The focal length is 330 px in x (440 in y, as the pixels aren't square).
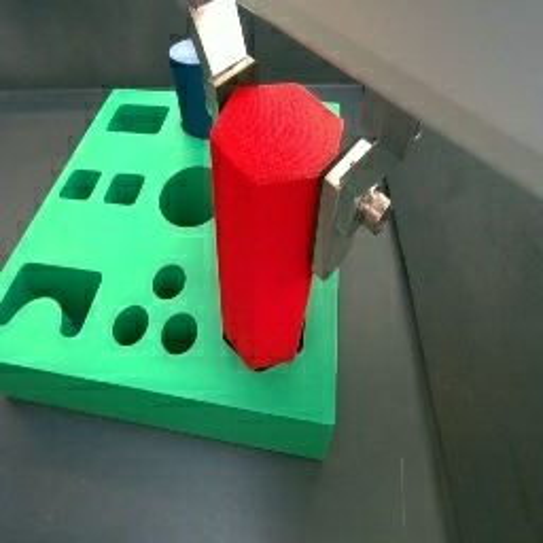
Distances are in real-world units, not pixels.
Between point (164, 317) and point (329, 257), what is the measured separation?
0.120m

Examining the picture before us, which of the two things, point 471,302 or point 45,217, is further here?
point 45,217

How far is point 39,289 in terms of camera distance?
24.3cm

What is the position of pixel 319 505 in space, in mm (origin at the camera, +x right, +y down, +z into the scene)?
(32, 106, 197)

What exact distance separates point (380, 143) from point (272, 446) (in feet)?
0.512

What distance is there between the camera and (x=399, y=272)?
27.7cm

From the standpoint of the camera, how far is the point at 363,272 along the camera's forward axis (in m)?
0.278

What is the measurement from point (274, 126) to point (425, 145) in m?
0.229

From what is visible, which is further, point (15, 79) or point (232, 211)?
point (15, 79)

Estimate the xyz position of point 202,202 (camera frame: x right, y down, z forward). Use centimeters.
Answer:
(-5.6, -4.6, 29.3)

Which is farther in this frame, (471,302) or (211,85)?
(471,302)

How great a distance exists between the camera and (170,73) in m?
0.419

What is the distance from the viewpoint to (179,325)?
0.695ft

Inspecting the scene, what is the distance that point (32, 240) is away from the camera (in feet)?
0.788

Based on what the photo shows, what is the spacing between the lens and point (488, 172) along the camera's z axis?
235 mm

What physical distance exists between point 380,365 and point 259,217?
6.40 inches

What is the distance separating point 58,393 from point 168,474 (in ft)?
0.268

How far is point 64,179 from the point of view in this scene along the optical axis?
10.69 inches

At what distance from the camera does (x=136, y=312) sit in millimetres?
214

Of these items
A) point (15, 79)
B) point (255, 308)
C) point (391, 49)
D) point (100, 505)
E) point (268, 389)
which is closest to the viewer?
point (391, 49)

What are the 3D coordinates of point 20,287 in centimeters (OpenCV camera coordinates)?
(-17.1, 0.8, 22.9)

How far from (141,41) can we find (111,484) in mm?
372

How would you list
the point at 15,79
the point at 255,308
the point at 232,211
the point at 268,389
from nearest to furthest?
the point at 232,211
the point at 255,308
the point at 268,389
the point at 15,79
